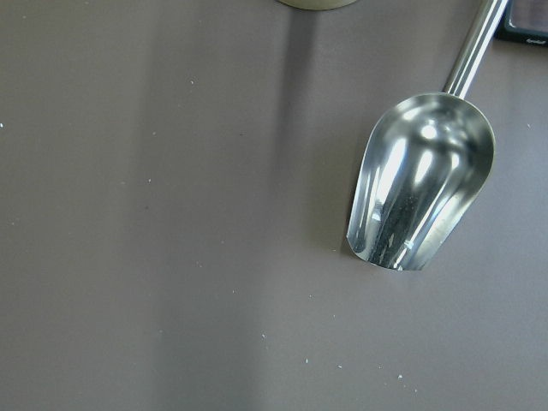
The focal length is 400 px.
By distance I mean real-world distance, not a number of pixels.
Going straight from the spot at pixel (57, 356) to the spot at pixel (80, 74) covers 25cm.
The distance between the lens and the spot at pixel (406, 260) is 33cm.
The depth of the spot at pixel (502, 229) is 34cm.
